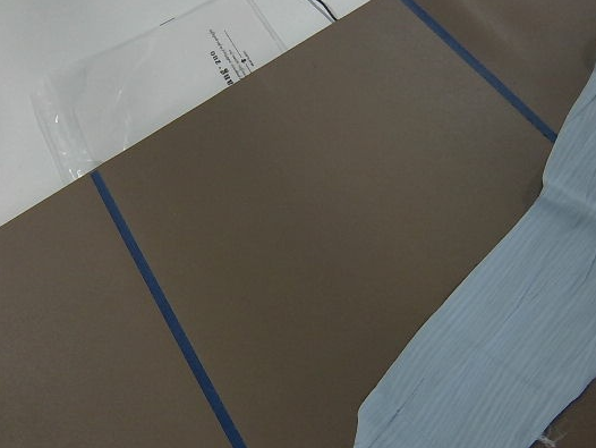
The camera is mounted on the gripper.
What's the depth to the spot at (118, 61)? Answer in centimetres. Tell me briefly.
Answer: 78.4 cm or so.
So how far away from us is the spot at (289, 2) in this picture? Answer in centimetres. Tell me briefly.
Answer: Somewhere near 77.9 cm.
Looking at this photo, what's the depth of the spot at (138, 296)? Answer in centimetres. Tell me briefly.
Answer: Its depth is about 51.2 cm.
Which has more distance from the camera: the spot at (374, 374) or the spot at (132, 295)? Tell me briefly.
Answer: The spot at (132, 295) is the more distant one.
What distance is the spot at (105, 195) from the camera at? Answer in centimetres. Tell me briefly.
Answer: I'd estimate 56.7 cm.
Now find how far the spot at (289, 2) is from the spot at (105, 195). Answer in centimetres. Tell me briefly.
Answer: Roughly 40.9 cm.
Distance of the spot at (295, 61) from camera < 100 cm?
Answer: yep
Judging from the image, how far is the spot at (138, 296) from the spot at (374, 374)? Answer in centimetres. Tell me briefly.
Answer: It comes to 23.5 cm.
